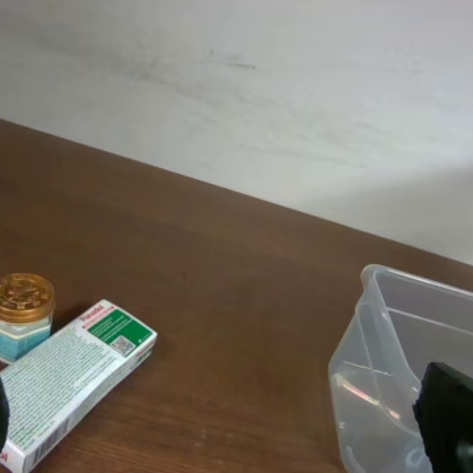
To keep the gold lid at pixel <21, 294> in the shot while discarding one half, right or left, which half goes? Right.
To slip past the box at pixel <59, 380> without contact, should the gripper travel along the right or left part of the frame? Right.
